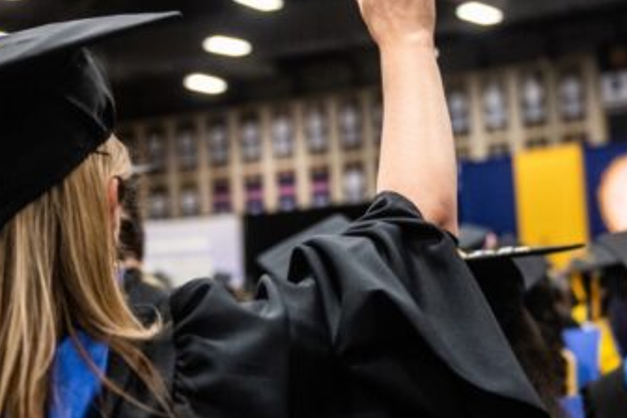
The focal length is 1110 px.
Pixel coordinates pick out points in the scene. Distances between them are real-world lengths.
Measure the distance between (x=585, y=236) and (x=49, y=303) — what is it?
504 inches

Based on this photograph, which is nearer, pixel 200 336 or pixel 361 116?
pixel 200 336

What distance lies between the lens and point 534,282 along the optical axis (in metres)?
3.75

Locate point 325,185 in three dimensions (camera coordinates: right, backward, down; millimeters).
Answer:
(221, -19583, -411)

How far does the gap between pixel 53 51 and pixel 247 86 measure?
1918 cm

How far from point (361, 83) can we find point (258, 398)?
58.9ft

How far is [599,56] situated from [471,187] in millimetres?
3312

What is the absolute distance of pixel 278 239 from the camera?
55.5ft

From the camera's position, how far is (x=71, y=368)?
117 cm

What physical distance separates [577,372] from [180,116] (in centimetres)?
1732

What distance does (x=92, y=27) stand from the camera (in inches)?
50.8

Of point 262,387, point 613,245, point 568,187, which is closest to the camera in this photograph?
point 262,387

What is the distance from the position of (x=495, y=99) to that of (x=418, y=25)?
16.8 m

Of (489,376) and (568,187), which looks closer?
(489,376)

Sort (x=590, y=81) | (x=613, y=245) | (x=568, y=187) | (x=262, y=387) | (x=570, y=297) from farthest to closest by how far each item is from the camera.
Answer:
(x=590, y=81) > (x=568, y=187) > (x=570, y=297) > (x=613, y=245) > (x=262, y=387)

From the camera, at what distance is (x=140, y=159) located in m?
21.4

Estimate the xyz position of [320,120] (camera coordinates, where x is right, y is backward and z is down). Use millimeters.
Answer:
(121, -19541, -1558)

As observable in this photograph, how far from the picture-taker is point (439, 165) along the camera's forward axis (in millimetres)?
1260

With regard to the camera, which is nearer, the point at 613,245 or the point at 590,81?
the point at 613,245

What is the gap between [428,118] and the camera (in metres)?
1.25

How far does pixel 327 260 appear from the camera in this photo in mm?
1213

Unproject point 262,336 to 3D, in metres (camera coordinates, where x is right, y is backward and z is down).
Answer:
(-0.05, -1.17, 0.13)

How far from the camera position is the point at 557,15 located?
16442 mm
